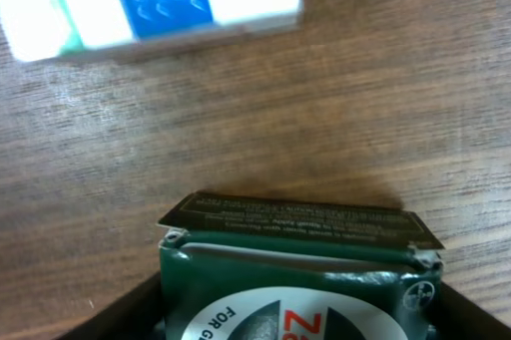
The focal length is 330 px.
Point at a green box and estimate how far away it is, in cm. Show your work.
Position in the image: (287, 270)
Opposite edges: (161, 266), (441, 266)
Size in pixels = 441 - 161 = 280 px
Real size ≈ 6.0 cm
Depth = focal length × real size / size in pixels = 330 × 6.0 / 280 = 7.1 cm
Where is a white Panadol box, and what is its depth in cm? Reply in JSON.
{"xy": [66, 17], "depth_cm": 5.3}
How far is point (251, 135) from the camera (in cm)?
8.7
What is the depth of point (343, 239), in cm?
7.1
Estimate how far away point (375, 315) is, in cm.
6.9
